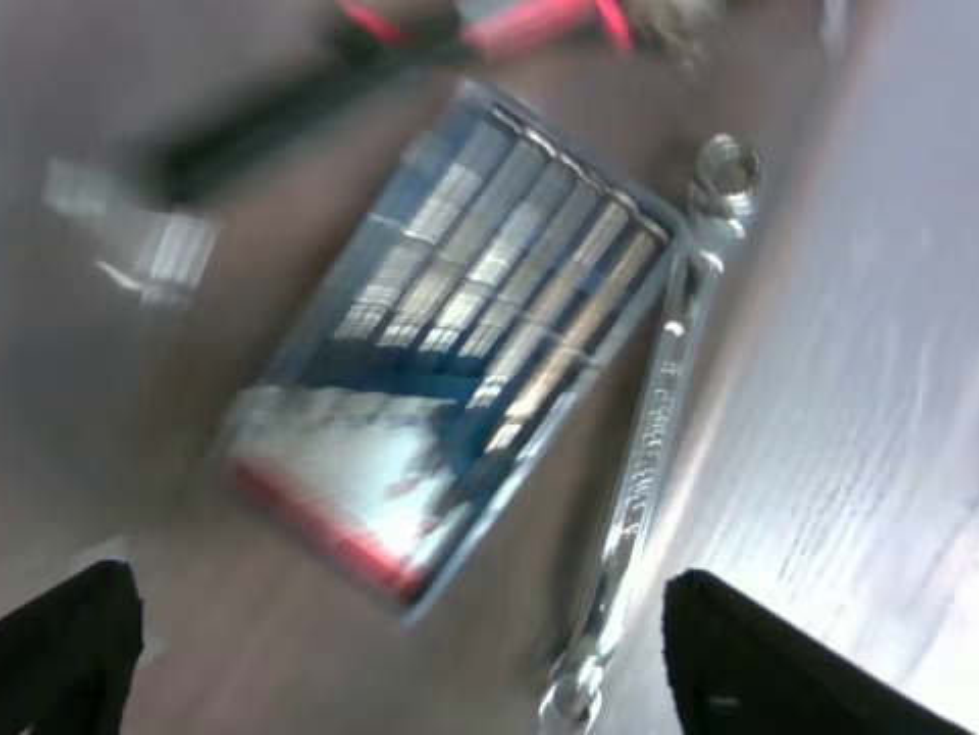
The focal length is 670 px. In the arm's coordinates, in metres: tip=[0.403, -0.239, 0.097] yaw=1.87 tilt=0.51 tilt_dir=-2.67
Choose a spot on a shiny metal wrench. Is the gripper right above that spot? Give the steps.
Shiny metal wrench: pixel (729, 164)
Where the gripper would land: (433, 498)
Gap right in the image ~ 0.086 m
Gap up in the image ~ 0.100 m
Image right, in the arm's axes = (cos(yaw), sin(yaw)) = (cos(1.87), sin(1.87)) = (-0.295, 0.956)
Image up, in the arm's axes = (-sin(yaw), cos(yaw)) = (-0.956, -0.295)
Move = gap right * image right + gap up * image up = 0.086 * (-0.295, 0.956) + 0.100 * (-0.956, -0.295) = (-0.121, 0.053) m
New position = tip + move = (0.403, -0.239) + (-0.121, 0.053) = (0.282, -0.186) m
Length of the move = sqrt((-0.121)**2 + 0.053**2) = 0.132 m
Lined up (within 0.02 m)? 0.132 >= 0.02, so no
